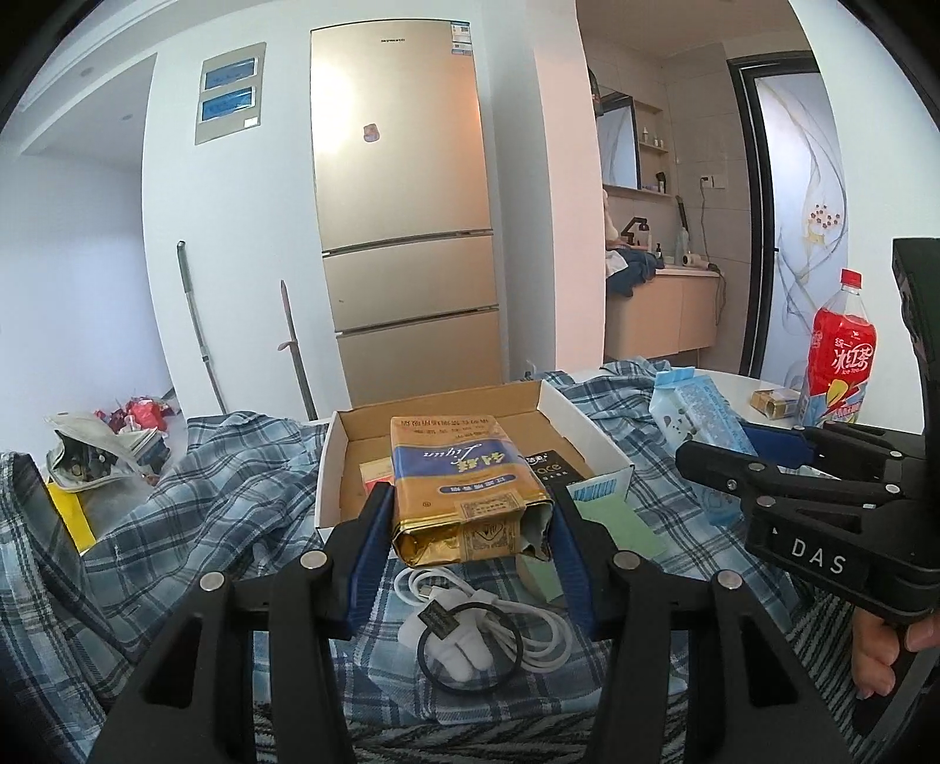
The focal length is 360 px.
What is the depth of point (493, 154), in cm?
141.2
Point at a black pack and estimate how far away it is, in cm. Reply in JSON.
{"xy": [550, 465], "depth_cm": 30.1}
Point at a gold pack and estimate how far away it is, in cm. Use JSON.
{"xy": [465, 488], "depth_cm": 11.5}
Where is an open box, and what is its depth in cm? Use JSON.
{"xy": [582, 424], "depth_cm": 33.6}
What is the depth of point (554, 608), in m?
0.188
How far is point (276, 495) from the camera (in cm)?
29.3
